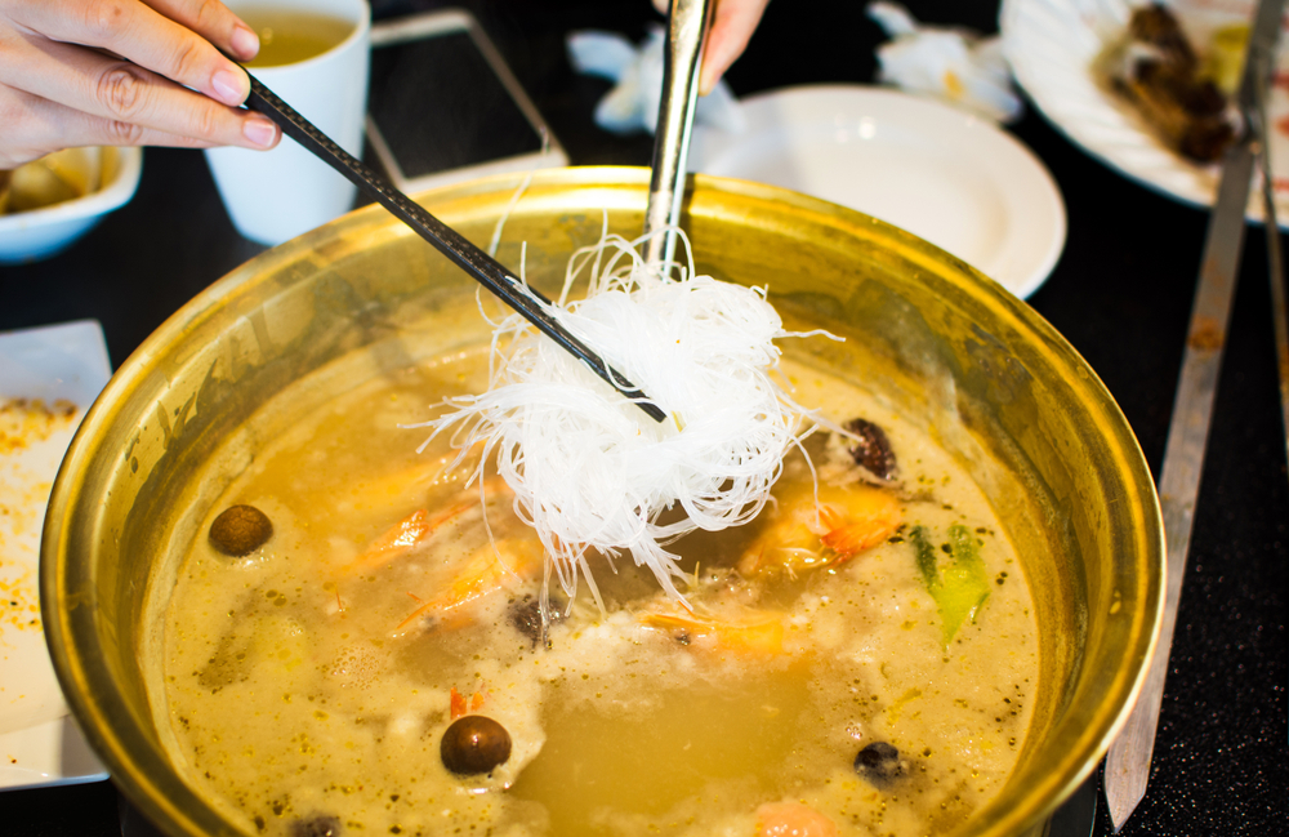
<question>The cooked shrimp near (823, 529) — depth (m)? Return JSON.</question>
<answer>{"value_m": 0.355}</answer>
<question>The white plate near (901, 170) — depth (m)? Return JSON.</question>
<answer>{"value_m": 0.522}</answer>
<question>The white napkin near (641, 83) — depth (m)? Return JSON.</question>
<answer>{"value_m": 0.501}</answer>
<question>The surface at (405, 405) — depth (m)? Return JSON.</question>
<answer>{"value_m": 0.391}</answer>
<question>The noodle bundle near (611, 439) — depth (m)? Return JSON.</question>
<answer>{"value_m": 0.342}</answer>
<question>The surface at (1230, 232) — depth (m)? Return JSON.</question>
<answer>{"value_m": 0.462}</answer>
